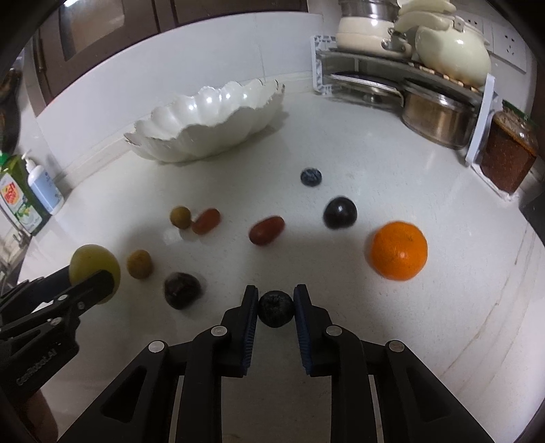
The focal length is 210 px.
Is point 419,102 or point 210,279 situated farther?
point 419,102

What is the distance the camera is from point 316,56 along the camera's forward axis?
0.353 metres

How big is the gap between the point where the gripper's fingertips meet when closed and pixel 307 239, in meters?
0.062

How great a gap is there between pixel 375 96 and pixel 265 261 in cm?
50.0

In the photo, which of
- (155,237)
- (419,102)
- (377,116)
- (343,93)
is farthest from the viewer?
(343,93)

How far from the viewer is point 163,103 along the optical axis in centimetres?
36.7

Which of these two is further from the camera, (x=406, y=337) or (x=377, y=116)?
(x=377, y=116)

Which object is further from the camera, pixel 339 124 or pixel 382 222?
pixel 339 124

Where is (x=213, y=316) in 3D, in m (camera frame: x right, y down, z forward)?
(-0.046, 0.060, 0.142)

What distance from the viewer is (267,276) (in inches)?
6.24

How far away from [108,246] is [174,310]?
0.144 metres

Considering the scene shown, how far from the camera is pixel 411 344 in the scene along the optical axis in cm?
10.9

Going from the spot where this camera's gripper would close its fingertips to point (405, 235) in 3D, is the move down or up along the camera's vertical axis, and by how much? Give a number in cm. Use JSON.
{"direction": "up", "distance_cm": 3.6}

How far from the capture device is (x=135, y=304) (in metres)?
0.151

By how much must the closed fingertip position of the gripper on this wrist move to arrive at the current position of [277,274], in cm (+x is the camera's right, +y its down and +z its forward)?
(0.1, -0.6, 2.9)

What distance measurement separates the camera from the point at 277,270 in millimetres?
161

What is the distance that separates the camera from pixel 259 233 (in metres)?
0.170

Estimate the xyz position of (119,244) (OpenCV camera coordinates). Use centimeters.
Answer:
(-18.7, 1.1, 20.0)

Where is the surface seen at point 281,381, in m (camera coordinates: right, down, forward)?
(0.004, 0.093, 0.109)

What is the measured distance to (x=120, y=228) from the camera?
217 mm

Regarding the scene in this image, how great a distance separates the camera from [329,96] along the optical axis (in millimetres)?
439

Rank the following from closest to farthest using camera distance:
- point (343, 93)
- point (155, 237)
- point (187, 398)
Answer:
point (187, 398)
point (155, 237)
point (343, 93)

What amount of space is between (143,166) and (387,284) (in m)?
0.406

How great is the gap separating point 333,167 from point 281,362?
0.693ft

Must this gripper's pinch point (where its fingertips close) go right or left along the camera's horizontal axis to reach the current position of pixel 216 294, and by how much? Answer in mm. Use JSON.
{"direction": "left", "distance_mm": 47}

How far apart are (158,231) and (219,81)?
402 mm

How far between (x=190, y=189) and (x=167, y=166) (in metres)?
0.101
